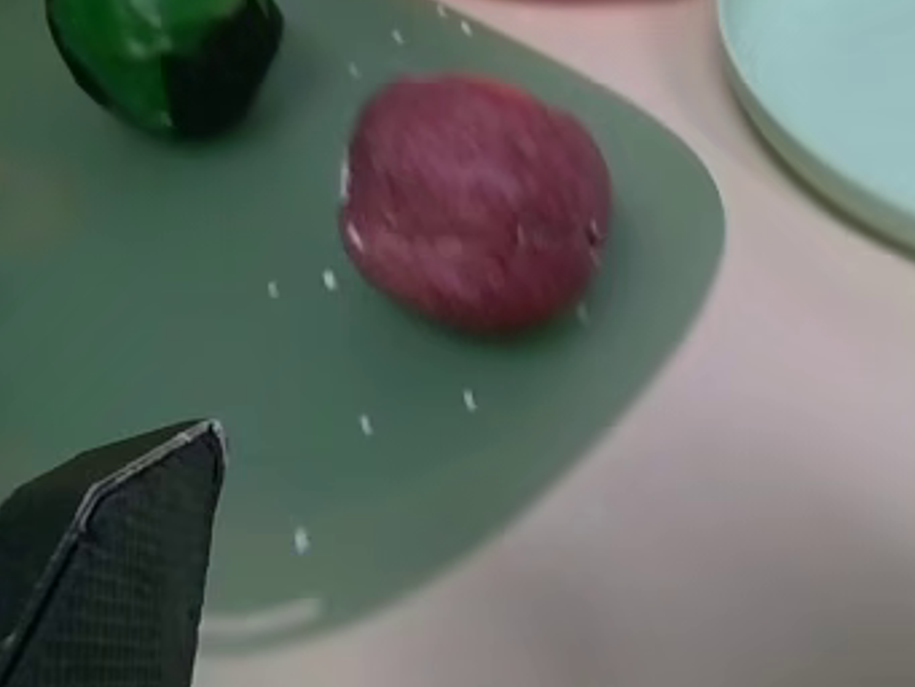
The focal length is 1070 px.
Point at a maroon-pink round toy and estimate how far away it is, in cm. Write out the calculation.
Position in the image: (478, 189)
Opposite edges: (346, 162), (601, 246)
Size in the image = sqrt((601 - 346)^2 + (246 - 162)^2) = 268 px
True size ≈ 5.9 cm
Distance = focal length * true size / size in the image = 1070 * 5.9 / 268 = 23.6 cm
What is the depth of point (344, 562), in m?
0.218
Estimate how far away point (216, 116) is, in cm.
27.4
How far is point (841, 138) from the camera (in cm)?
30.7
